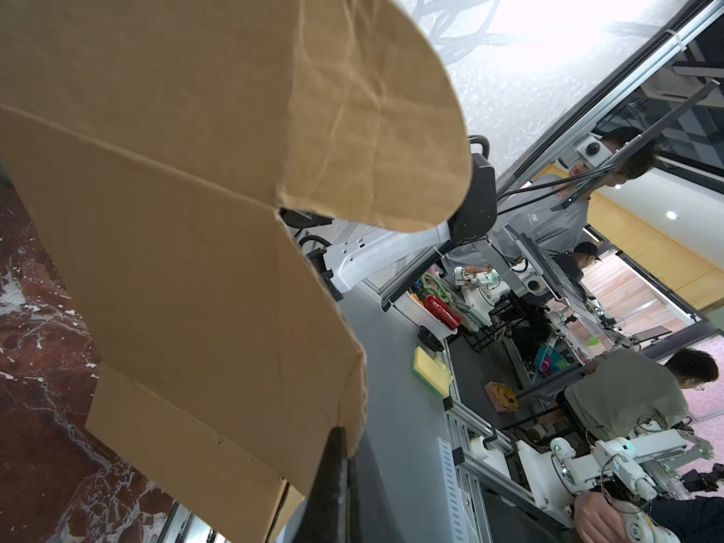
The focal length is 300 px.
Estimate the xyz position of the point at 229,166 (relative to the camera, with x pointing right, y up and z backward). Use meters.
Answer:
(-0.033, 0.025, -0.075)

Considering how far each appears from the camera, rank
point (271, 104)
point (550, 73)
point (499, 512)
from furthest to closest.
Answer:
point (499, 512) > point (550, 73) > point (271, 104)

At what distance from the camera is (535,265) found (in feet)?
2.19

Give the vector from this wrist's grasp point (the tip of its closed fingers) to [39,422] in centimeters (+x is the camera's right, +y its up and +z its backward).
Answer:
(-30.3, -8.4, -18.4)

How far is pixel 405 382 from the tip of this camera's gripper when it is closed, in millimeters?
675

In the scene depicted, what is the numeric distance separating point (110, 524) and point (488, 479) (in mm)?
711

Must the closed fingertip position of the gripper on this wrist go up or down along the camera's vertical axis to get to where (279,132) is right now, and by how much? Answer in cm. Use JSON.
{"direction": "up", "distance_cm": 7.9}

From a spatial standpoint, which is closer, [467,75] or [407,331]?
[467,75]

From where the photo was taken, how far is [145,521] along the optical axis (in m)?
0.29

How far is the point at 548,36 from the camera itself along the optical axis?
594 mm

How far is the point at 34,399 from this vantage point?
0.28m

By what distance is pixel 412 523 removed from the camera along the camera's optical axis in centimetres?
50.6

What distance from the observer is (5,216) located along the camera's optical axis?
356mm

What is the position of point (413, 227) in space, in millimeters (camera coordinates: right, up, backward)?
(13, 11, -80)

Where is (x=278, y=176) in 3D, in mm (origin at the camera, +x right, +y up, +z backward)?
(-19, 21, -70)

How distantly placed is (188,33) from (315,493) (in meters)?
0.10

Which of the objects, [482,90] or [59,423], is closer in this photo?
[59,423]

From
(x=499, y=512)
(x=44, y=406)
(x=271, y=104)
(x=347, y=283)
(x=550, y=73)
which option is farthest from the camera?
(x=499, y=512)

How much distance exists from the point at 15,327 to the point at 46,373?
0.06 m

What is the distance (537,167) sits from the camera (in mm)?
691

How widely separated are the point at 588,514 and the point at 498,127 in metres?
0.83

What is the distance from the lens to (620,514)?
676 millimetres

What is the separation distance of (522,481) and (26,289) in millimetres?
1066

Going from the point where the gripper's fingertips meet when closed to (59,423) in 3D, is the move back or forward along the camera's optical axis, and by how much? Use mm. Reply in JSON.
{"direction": "forward", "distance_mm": 194}

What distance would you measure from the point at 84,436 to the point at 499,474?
2.605 feet

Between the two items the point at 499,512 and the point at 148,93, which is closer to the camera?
the point at 148,93

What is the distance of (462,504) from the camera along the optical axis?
0.62m
